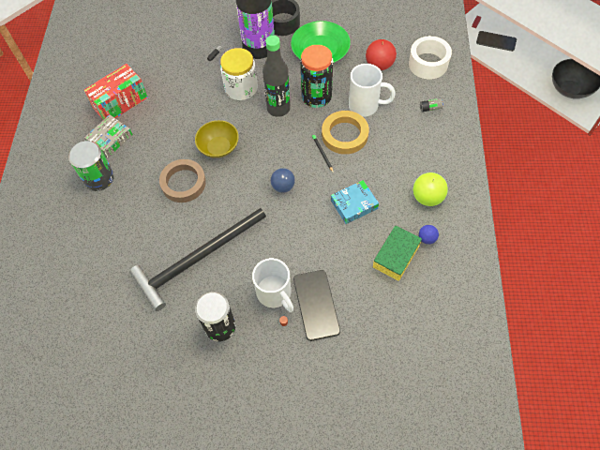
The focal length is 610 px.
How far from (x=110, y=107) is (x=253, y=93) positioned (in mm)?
360

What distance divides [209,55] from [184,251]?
0.57 m

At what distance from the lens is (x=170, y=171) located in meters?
1.44

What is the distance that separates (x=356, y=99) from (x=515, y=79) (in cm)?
131.4

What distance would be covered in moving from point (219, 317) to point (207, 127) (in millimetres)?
534

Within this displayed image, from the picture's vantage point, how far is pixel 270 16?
4.995ft

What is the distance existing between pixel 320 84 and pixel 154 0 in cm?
62.6

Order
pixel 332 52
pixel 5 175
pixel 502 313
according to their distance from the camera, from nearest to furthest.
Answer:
pixel 502 313 < pixel 5 175 < pixel 332 52

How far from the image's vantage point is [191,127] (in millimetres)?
1520

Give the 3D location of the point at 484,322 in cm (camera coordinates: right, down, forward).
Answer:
(37.8, 20.1, 126.8)

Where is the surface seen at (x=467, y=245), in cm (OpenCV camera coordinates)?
(36.6, 4.4, 135.1)

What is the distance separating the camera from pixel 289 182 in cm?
138.4

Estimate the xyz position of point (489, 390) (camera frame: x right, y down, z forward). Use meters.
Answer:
(0.370, 0.323, 1.204)

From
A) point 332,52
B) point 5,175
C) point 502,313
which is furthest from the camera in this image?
point 332,52

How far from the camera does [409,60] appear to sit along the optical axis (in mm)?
1588

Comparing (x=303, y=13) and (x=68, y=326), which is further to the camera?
(x=303, y=13)

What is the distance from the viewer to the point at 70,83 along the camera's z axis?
1598 mm

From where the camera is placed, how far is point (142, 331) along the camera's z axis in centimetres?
127.5

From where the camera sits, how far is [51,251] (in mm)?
1367

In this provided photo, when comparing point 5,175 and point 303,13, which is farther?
point 303,13

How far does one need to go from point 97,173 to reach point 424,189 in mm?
739

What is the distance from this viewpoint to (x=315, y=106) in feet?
5.01
